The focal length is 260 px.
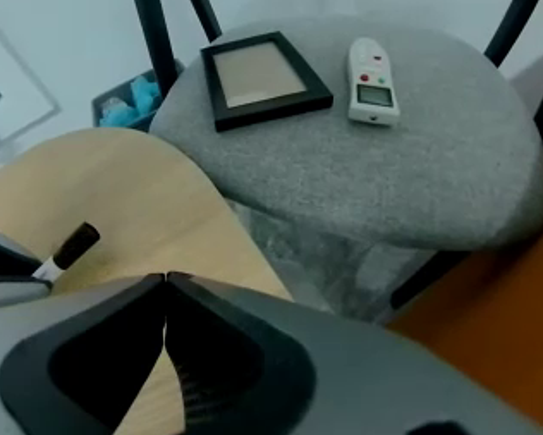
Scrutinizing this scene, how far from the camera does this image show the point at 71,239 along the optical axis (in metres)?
0.155

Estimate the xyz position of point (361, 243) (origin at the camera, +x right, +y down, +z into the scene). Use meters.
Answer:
(0.069, 0.021, 0.217)

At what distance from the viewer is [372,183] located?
0.697ft

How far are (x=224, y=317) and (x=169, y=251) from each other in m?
0.118

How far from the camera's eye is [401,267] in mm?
220

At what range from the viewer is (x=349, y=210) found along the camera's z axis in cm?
20.7

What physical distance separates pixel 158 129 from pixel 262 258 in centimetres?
17.4

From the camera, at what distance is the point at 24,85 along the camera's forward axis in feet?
1.332

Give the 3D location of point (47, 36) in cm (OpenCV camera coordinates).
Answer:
(-51.2, -41.7, 36.0)

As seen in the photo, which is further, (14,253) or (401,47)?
(401,47)

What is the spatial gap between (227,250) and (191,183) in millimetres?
65

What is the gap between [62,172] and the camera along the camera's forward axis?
0.215m

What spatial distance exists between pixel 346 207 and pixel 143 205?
159 millimetres

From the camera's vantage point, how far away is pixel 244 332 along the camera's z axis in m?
0.076

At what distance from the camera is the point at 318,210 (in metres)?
0.209

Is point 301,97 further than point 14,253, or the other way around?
point 301,97

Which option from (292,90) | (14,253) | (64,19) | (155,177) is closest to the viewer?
(14,253)

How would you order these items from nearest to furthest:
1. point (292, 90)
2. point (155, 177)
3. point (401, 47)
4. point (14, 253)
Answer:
point (14, 253)
point (155, 177)
point (292, 90)
point (401, 47)

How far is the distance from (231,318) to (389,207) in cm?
16.3

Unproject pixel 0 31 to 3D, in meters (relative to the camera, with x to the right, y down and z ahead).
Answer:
(-0.591, -0.400, 0.271)

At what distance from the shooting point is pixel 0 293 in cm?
11.1

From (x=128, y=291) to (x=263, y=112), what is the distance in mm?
194
